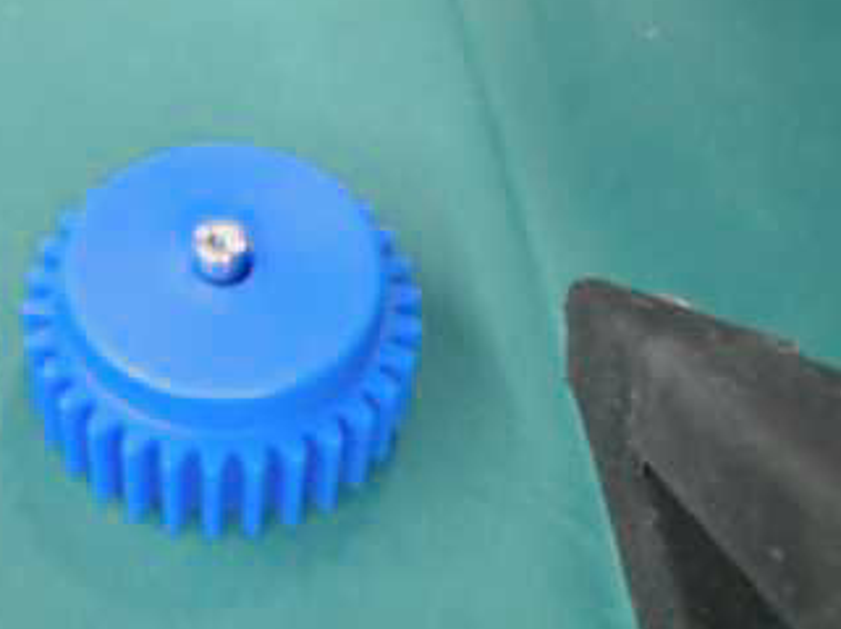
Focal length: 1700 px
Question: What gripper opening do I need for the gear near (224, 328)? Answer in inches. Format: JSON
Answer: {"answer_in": 3.5}

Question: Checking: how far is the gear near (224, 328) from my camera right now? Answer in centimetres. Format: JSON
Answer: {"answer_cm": 37.0}

